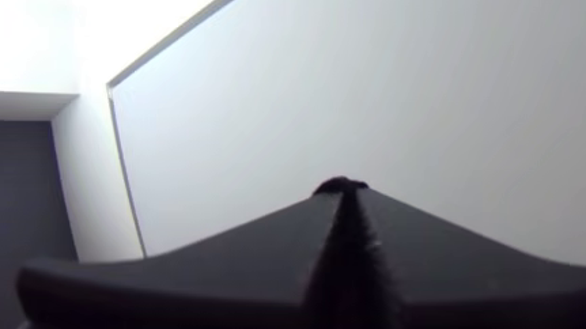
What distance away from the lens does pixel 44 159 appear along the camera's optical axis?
6.024 feet

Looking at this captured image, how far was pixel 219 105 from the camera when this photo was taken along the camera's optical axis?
1105 millimetres

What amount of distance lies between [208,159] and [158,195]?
27.3cm

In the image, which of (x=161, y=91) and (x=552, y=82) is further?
(x=161, y=91)

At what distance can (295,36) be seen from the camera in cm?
92.6

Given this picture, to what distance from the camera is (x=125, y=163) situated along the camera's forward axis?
4.714ft

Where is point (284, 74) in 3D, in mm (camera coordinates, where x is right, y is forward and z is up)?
(-18, 958, 186)

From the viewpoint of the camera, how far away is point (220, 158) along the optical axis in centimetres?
113.0

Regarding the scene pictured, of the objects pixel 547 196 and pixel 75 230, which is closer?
pixel 547 196

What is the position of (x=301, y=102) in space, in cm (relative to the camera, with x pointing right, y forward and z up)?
(1.6, 94.3, 12.5)

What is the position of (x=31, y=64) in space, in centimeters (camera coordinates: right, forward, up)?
(-100.1, 154.7, 32.7)

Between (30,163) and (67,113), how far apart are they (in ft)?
1.013

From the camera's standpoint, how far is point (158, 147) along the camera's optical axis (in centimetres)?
130.0

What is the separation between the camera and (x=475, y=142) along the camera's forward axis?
0.724 metres

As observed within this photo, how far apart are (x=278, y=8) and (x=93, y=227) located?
1.219 meters

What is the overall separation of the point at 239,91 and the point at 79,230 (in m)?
1.174

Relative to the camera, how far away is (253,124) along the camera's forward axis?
1041 mm

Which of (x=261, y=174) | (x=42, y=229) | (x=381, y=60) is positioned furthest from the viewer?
(x=42, y=229)

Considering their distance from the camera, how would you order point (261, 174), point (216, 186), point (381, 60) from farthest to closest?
point (216, 186)
point (261, 174)
point (381, 60)

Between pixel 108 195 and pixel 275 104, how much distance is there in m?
0.891

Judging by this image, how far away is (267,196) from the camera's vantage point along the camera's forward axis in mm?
1044

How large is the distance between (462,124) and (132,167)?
3.413ft

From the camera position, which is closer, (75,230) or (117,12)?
(117,12)
